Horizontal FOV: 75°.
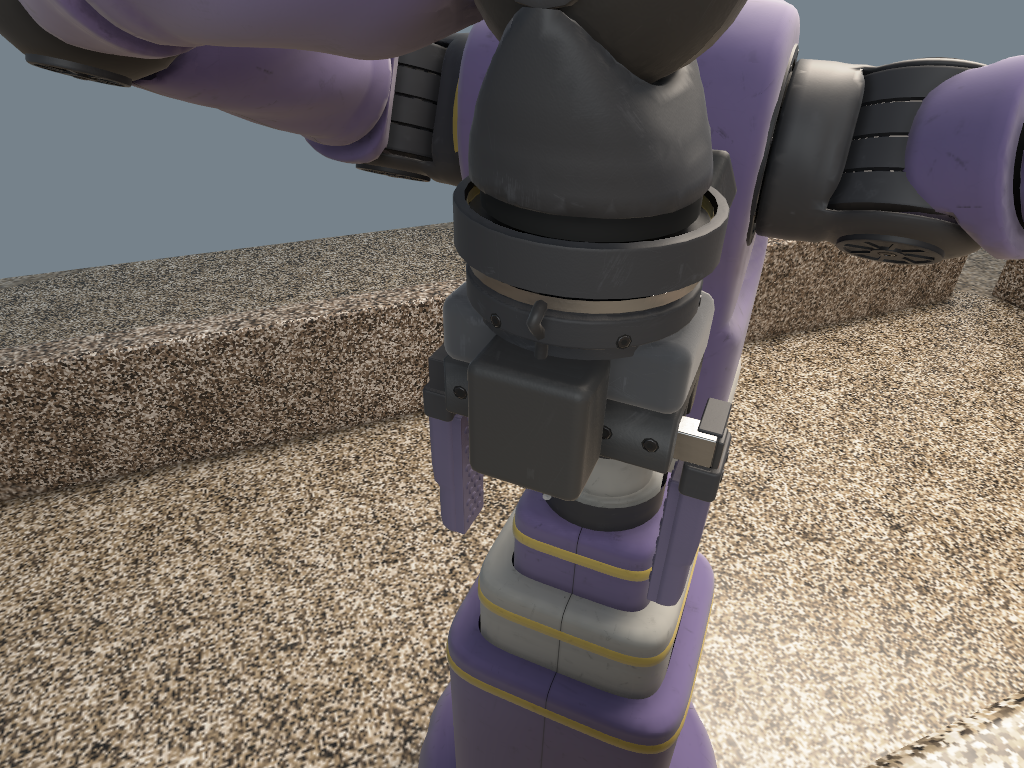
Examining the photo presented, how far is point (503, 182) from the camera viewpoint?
0.486ft

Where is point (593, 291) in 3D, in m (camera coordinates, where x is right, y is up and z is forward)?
(0.018, 0.020, 0.149)

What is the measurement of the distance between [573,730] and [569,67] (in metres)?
0.685

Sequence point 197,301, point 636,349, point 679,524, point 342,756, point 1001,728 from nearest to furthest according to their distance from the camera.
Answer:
point 636,349 → point 679,524 → point 1001,728 → point 342,756 → point 197,301

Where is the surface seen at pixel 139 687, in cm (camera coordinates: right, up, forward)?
(-66.8, -54.4, 120.6)

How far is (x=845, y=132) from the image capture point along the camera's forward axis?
34.3 cm

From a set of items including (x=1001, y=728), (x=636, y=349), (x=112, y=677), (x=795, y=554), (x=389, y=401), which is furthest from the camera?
(x=389, y=401)

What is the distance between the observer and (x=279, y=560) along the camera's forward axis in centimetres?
145.0

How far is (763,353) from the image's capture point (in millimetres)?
2186

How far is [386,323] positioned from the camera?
5.571 ft

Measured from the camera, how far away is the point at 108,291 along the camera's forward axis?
2.480 metres

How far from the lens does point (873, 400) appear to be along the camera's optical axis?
1.977 m

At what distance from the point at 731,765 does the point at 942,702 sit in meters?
0.424

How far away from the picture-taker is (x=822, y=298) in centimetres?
225.2

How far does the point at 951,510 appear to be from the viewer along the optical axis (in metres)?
1.606

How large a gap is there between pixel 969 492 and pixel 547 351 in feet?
6.184

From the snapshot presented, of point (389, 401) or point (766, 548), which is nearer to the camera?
point (766, 548)

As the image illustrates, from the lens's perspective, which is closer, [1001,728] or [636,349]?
[636,349]

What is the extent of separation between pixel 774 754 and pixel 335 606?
84.5 cm

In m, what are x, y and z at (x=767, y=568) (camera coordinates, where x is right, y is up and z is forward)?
(0.551, -0.398, 1.452)

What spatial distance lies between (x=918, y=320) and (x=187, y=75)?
263.0 cm

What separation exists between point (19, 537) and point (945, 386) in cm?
249.3

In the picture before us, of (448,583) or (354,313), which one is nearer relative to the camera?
(448,583)
